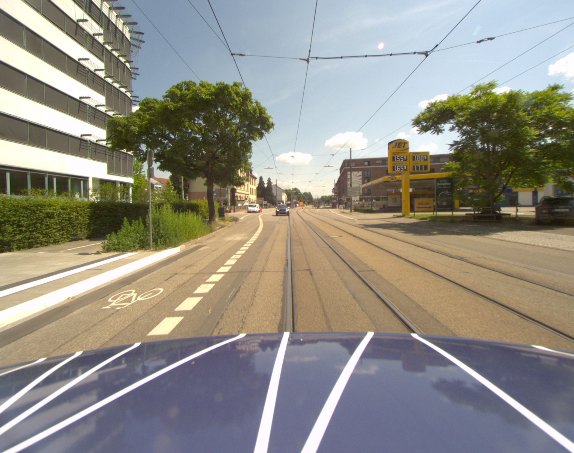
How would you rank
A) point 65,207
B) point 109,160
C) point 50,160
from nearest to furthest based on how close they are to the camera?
point 65,207
point 50,160
point 109,160

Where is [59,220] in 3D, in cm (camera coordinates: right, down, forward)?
(-890, -23, 970)

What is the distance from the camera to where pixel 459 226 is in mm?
15143

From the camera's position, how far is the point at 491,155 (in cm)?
1636

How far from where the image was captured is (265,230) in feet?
51.9

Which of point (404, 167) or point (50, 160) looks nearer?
point (50, 160)

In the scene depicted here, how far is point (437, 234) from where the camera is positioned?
12.3 m

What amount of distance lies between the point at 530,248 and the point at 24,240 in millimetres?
17277

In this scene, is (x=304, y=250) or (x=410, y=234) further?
(x=410, y=234)

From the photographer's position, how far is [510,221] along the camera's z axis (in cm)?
1641

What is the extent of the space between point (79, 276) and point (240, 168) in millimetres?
14830

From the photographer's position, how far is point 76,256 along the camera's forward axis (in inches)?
328

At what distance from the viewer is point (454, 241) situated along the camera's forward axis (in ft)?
33.5

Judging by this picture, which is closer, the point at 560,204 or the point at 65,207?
the point at 65,207

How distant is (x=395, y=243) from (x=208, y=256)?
23.3ft

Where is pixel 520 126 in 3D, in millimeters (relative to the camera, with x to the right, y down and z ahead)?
(12134, -5171, 12540)

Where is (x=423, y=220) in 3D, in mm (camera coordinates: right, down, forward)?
(11155, -539, 20292)

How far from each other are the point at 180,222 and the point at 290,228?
757 cm

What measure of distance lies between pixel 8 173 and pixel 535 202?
72.0m

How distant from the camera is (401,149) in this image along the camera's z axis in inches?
981

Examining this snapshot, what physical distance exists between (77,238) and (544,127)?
24.7 metres

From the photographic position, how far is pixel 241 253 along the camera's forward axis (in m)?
8.70

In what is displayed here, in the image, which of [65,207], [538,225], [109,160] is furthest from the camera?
[109,160]
